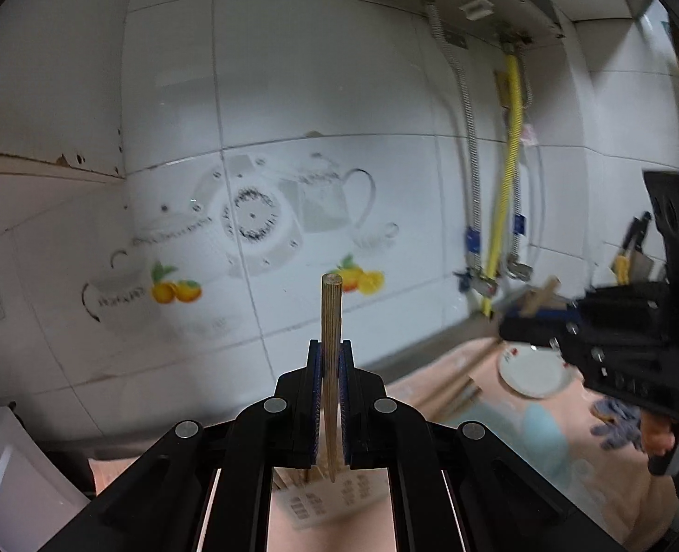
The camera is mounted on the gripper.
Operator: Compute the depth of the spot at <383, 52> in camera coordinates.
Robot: It's roughly 33.8 cm from the lens.
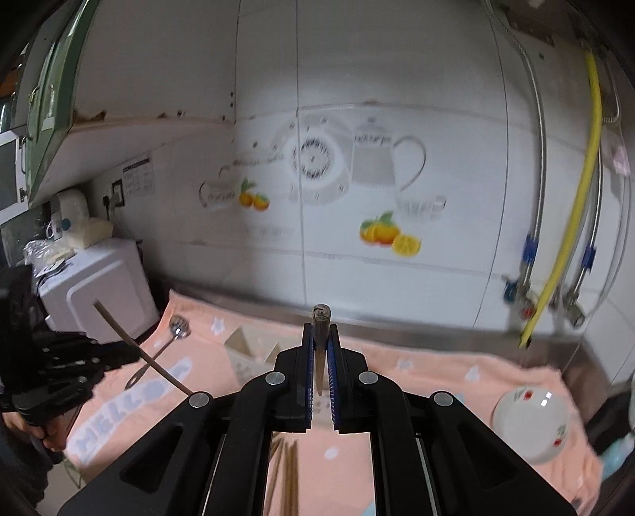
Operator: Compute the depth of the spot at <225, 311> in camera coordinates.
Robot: It's roughly 52.0 cm from the lens.
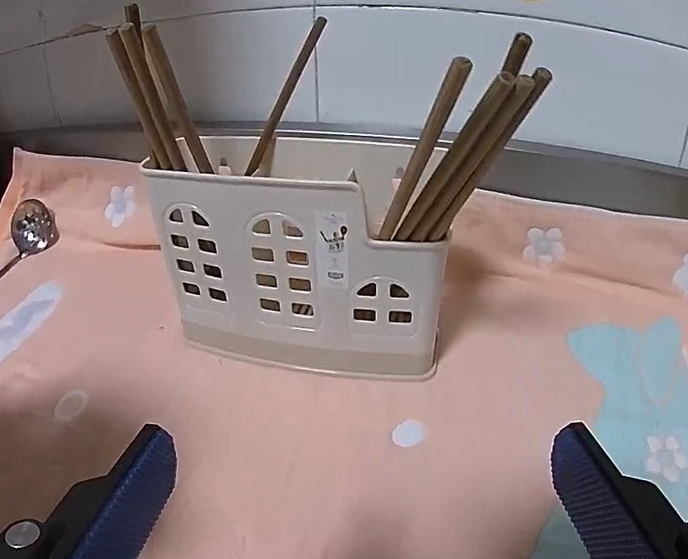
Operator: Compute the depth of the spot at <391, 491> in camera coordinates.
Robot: It's roughly 26.7 cm from the lens.
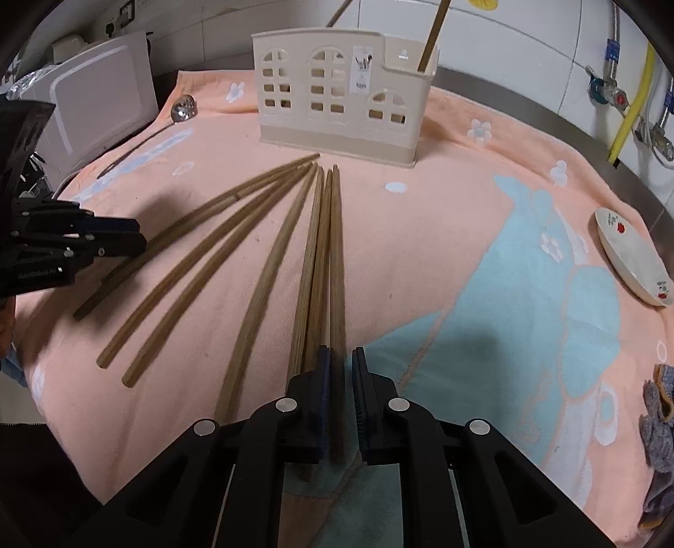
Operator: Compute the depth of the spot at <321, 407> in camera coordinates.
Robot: It's roughly 7.4 cm from the lens.
